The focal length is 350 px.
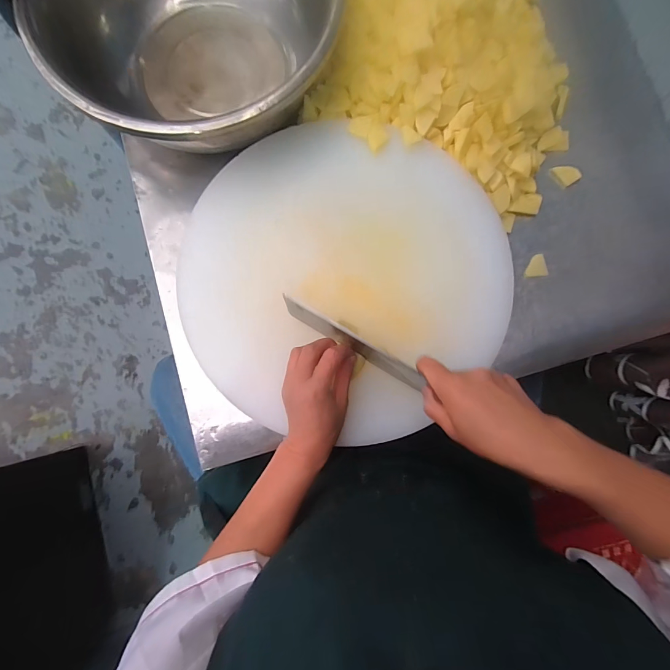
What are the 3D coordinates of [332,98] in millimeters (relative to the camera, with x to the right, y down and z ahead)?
(-3, -339, 499)

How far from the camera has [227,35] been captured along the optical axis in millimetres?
557

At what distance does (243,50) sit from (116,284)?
34.73 inches

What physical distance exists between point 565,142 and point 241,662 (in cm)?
69.3

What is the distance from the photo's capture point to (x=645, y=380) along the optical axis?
602mm

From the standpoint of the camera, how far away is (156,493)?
3.594ft

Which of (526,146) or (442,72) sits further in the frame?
(526,146)

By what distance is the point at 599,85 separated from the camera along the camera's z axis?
0.537m

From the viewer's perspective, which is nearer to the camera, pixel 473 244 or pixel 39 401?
pixel 473 244

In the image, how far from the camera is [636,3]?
52.3 cm

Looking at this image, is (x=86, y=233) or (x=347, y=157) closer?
(x=347, y=157)

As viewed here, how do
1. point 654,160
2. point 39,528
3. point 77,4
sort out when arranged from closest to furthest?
1. point 77,4
2. point 654,160
3. point 39,528

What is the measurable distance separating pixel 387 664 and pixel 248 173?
49.4cm

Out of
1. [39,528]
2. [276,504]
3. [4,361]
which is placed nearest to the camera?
[276,504]

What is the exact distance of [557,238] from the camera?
0.510m

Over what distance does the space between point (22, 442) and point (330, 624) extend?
1345 mm

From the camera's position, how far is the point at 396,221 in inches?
19.05

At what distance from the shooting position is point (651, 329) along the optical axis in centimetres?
51.6

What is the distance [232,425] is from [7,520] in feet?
2.540

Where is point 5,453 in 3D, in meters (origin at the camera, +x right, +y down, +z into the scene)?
(-1.031, 0.372, 1.090)

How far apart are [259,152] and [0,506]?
3.249ft

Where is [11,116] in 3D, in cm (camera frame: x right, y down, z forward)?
(-114.3, -77.2, 123.1)

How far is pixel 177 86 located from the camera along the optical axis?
21.50 inches
